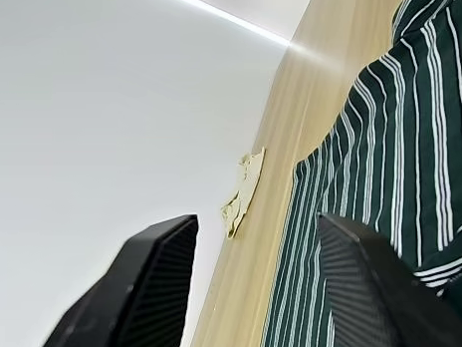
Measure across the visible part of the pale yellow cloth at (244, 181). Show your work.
Real span ≈ 19.9 cm
Edge pixels: (226, 230), (255, 154)
Apparent span = √((255 − 226)² + (230 − 154)²) = 81 px
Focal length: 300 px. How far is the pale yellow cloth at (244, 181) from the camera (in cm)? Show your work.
Distance from the camera = focal length × real span ÷ apparent span = 300 × 19.9 ÷ 81 = 73.7 cm
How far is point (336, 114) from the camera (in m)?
0.39
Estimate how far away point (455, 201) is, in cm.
16.0
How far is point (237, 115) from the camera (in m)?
0.87
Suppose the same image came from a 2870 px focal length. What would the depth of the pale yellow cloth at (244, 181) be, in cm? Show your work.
Distance from the camera = focal length × real span ÷ apparent span = 2870 × 19.9 ÷ 81 = 705.1 cm
